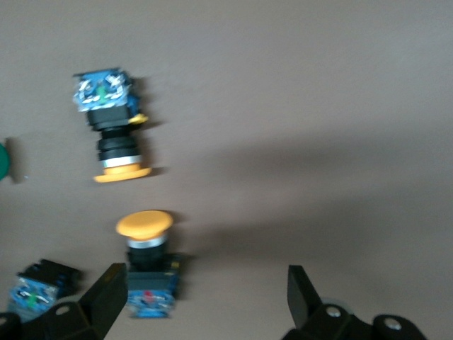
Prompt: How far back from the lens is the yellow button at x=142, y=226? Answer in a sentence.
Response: The distance between the lens and the yellow button at x=142, y=226 is 202mm.

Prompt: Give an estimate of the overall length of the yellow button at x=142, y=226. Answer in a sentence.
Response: In real life, the yellow button at x=142, y=226 is about 40mm long.

